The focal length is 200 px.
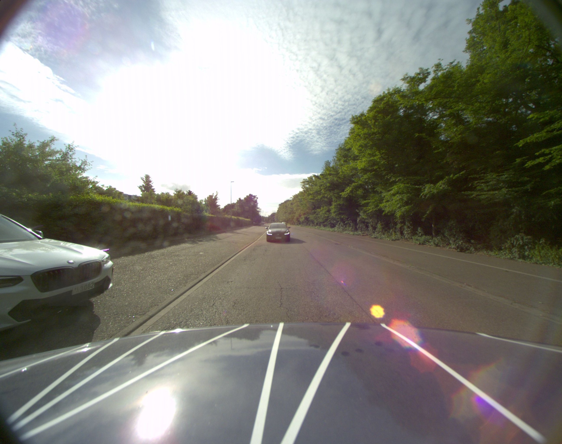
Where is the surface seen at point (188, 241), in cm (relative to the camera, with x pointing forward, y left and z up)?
(1472, 696, -130)

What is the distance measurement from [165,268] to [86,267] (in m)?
3.85

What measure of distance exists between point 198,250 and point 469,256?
12.4 metres

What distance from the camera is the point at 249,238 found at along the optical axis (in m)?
19.5

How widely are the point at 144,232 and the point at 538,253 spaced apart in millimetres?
18768

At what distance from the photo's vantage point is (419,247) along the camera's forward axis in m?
10.9

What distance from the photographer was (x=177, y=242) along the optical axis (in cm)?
1406

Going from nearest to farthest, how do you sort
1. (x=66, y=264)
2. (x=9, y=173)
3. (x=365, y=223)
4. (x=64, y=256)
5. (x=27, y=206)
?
(x=66, y=264), (x=64, y=256), (x=27, y=206), (x=9, y=173), (x=365, y=223)

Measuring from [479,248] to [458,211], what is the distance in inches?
113

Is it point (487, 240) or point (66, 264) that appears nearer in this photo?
point (66, 264)

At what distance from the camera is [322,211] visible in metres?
38.4

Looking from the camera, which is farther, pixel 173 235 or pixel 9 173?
pixel 173 235

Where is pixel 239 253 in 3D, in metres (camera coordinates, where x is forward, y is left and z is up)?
(10.21, 2.21, -1.53)

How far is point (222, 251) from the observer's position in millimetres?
10759

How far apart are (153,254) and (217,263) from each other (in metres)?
3.77

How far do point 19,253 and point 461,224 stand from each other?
52.5 feet

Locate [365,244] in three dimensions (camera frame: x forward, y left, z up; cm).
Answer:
(1262, -531, -131)

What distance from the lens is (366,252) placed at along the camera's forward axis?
34.2 feet

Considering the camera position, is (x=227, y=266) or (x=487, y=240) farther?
(x=487, y=240)

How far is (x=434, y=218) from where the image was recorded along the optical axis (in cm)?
1301

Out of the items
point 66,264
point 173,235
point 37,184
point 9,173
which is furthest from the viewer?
point 173,235

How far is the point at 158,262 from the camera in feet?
25.1

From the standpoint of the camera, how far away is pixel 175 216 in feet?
53.7
